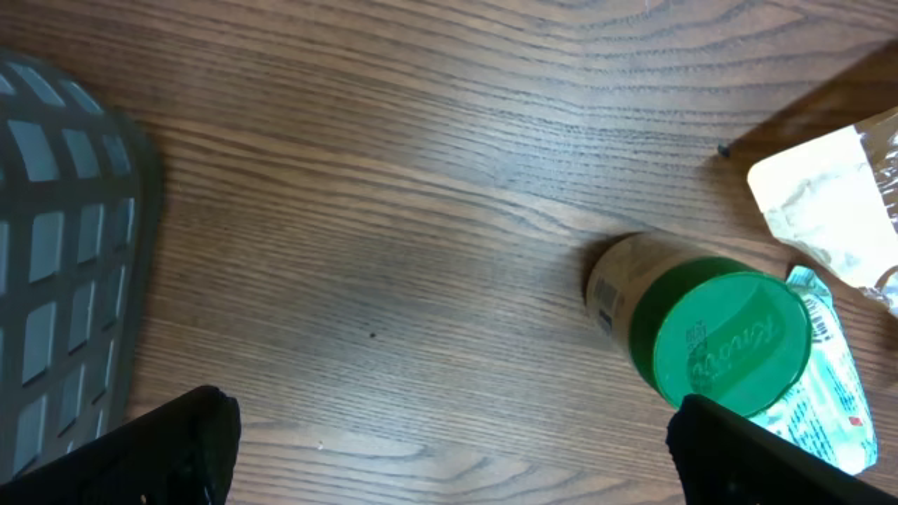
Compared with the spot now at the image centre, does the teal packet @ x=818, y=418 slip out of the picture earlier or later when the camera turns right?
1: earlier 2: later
2
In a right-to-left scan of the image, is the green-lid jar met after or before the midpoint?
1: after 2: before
2
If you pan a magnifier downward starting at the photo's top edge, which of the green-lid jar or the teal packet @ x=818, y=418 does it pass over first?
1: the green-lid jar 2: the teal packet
1
